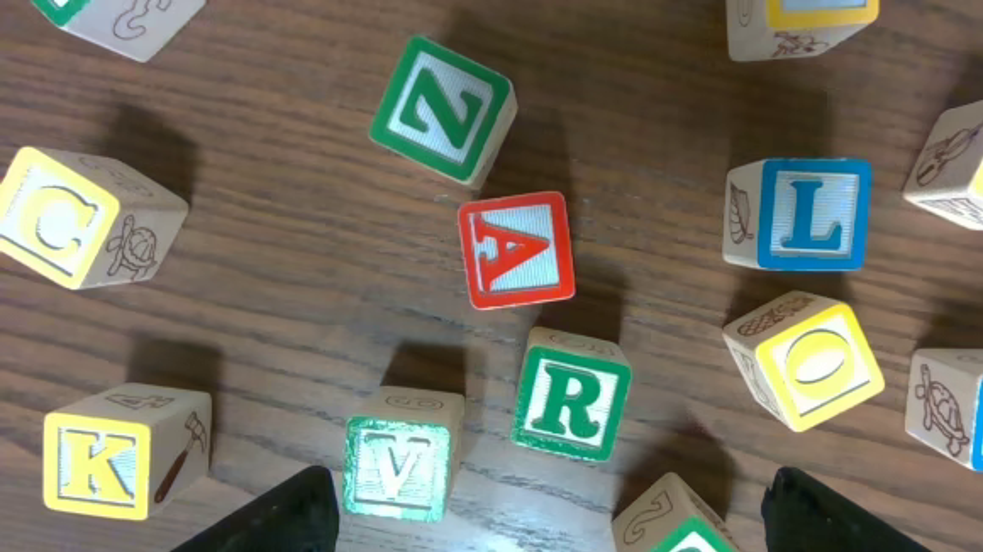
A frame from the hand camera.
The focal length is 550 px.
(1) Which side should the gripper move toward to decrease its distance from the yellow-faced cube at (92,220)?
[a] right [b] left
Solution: [b] left
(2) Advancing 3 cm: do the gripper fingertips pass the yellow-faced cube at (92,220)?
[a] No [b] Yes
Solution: [a] No
